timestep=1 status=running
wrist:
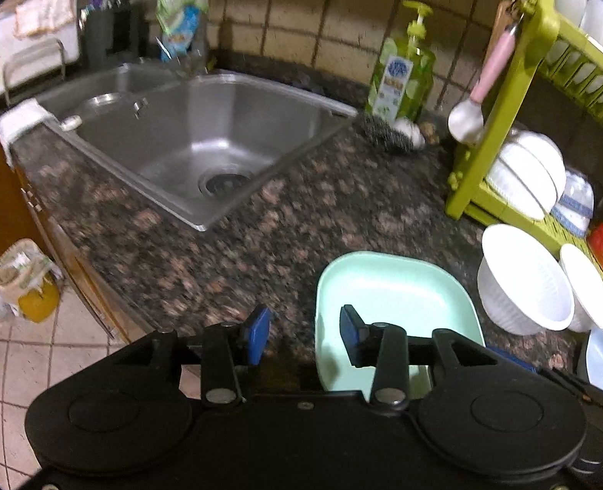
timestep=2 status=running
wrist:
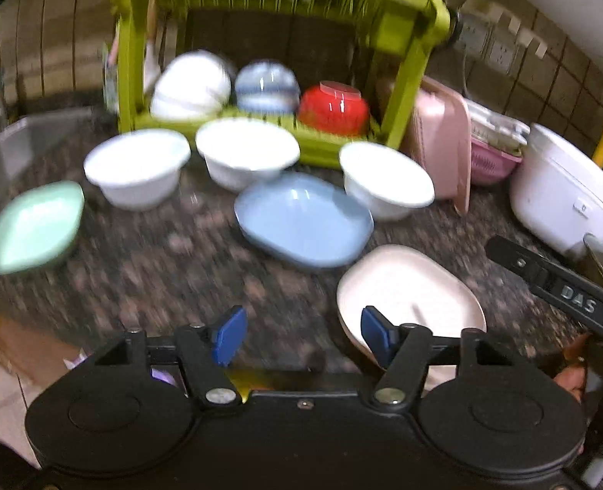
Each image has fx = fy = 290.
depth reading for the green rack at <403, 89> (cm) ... 33.1
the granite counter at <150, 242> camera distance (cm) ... 25.8
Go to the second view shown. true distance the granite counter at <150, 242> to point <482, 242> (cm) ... 43.9
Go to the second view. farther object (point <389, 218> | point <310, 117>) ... point <310, 117>
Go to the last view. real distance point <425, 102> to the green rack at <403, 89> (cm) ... 3.9
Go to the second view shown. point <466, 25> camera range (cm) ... 43.8
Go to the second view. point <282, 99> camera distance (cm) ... 43.0
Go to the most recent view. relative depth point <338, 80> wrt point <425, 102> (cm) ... 23.8
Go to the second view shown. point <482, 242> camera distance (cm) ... 37.3
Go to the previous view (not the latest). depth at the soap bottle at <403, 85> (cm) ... 42.9
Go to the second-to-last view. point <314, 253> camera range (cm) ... 24.8
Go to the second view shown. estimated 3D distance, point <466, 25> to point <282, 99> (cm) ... 49.8
